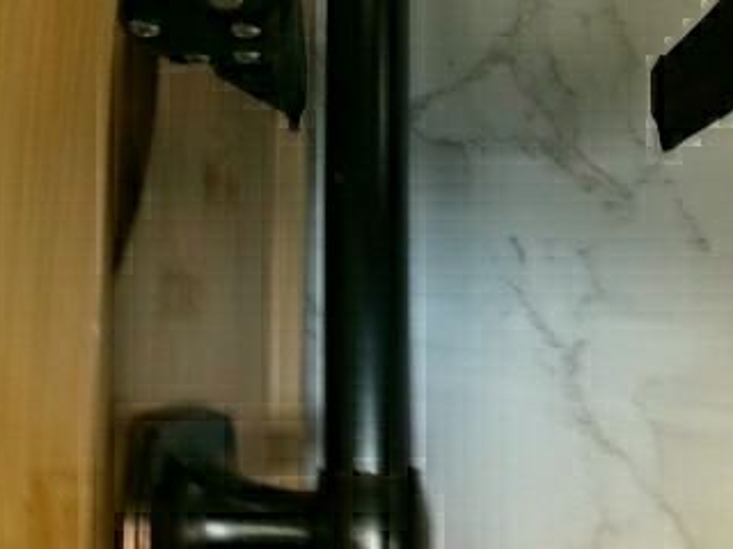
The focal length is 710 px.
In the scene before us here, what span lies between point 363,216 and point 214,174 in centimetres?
5.6

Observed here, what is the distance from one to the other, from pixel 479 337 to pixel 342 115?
107mm

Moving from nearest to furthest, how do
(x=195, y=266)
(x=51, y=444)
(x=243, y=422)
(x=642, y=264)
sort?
(x=51, y=444) < (x=195, y=266) < (x=243, y=422) < (x=642, y=264)

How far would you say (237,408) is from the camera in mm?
208

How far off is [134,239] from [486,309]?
0.131 meters

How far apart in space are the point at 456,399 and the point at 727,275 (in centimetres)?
9.5

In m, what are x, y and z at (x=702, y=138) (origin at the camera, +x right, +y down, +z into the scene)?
(0.110, -0.045, 0.237)

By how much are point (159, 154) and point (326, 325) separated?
0.193 ft

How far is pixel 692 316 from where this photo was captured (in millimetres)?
231

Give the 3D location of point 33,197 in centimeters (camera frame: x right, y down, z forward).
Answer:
(-6.8, -1.6, 14.2)

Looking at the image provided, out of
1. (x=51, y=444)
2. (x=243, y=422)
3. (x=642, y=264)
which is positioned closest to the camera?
(x=51, y=444)

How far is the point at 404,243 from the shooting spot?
16.9 cm

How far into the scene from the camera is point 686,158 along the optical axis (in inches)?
9.35

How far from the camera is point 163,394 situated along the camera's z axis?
16.9 centimetres

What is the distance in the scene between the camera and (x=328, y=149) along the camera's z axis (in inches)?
6.74

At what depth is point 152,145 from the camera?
168 mm

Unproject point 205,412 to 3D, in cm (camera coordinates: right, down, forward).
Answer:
(-4.3, 3.7, 18.7)

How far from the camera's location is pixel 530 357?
0.242m

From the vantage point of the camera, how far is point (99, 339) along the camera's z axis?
137mm

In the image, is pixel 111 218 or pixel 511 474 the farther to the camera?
pixel 511 474

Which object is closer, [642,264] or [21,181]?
[21,181]

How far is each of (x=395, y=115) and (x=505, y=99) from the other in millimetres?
97

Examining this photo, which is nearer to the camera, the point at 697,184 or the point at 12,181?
the point at 12,181
